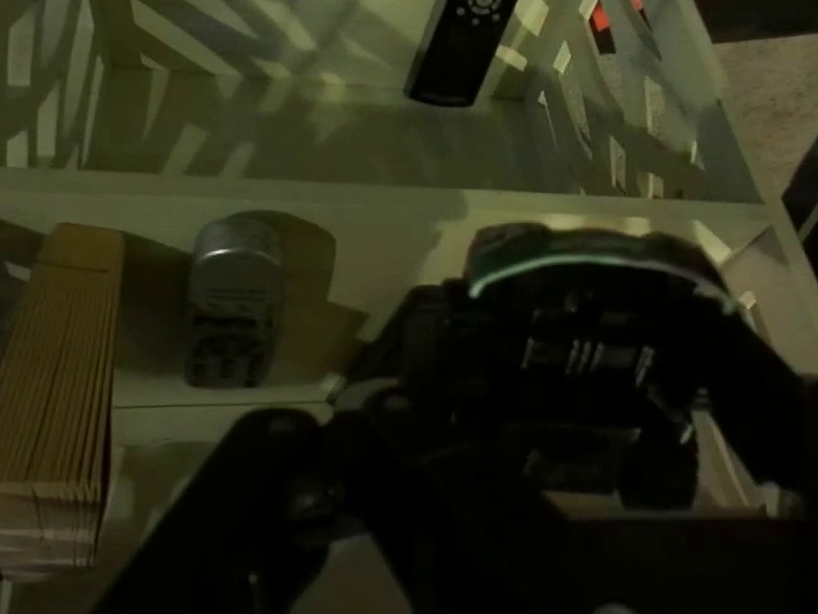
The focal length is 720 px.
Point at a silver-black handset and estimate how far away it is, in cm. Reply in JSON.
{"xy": [235, 301], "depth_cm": 32.2}
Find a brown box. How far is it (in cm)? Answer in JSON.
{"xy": [42, 399], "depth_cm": 25.9}
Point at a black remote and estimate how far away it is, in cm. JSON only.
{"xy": [487, 3], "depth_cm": 59.0}
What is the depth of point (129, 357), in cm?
40.1
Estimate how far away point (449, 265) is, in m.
0.361
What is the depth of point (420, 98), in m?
0.674
